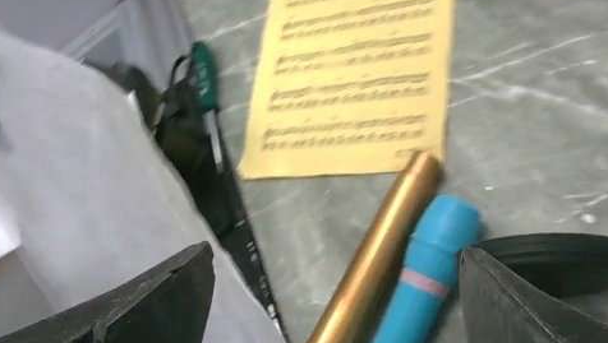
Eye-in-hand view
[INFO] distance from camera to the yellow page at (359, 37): 54 cm.
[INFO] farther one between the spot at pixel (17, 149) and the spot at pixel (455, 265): The spot at pixel (455, 265).
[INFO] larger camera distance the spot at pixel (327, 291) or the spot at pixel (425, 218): The spot at pixel (327, 291).
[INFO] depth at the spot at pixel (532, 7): 46 cm.
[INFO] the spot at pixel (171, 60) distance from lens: 67 cm.
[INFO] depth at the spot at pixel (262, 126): 56 cm.
